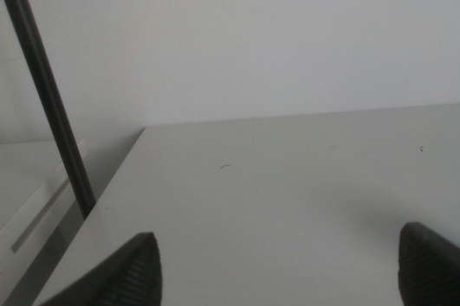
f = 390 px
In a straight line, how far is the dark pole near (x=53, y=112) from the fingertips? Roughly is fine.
~0.39 m
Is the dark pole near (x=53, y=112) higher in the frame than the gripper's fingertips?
yes
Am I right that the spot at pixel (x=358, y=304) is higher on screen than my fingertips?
no
